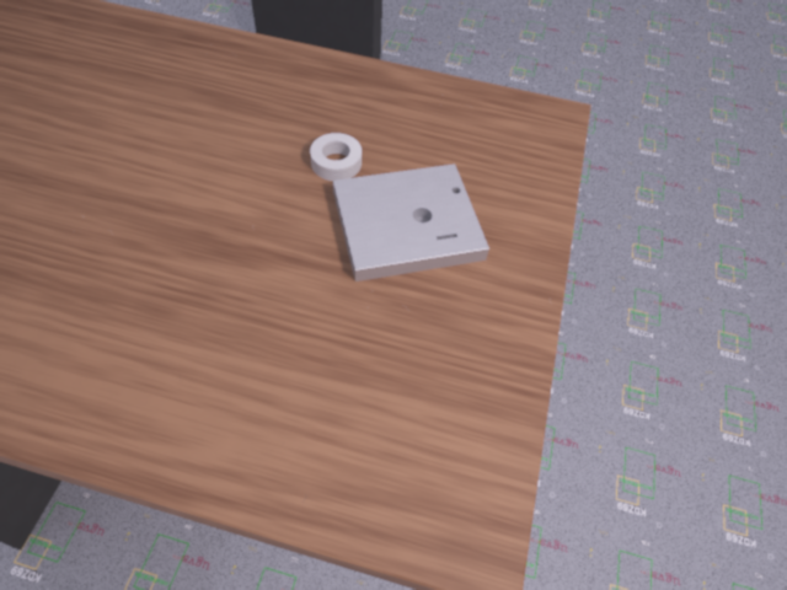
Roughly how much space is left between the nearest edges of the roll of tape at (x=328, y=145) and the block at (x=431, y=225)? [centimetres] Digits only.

1.7

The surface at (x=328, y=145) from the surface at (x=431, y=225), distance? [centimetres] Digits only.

16.4

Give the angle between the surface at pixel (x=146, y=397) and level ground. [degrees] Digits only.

0

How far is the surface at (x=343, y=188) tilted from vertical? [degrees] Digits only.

89

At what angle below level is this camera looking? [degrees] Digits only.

56

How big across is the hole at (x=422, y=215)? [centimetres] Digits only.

2.1

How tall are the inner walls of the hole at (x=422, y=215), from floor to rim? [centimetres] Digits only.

1.5

